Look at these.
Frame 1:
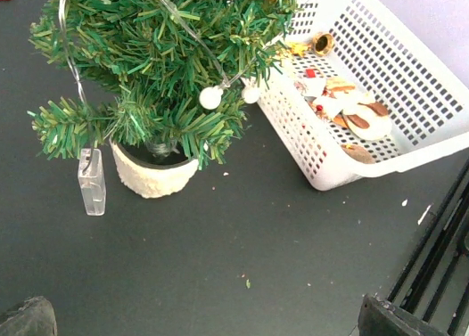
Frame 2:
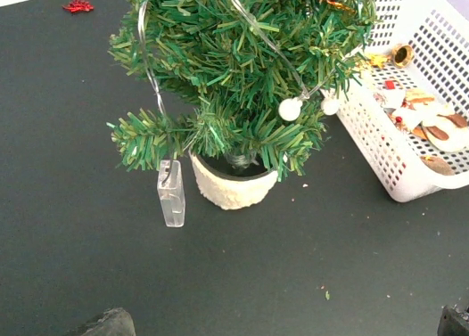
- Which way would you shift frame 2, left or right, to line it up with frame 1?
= left
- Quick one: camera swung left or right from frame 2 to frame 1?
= right
